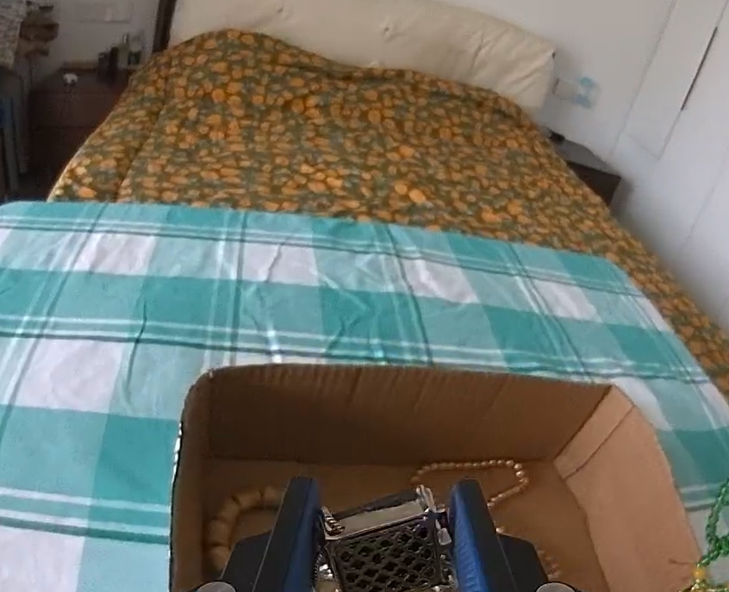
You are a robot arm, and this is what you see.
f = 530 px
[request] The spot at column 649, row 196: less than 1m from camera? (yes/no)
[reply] no
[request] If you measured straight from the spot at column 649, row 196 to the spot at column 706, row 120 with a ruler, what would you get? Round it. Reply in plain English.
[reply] That's roughly 0.5m.
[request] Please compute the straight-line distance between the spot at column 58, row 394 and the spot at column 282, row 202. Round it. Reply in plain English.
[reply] 1.0m
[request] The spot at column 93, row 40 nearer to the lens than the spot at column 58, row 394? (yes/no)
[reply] no
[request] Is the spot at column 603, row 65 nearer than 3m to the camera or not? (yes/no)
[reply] yes
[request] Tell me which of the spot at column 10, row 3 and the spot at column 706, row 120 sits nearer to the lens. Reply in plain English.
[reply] Looks like the spot at column 10, row 3.
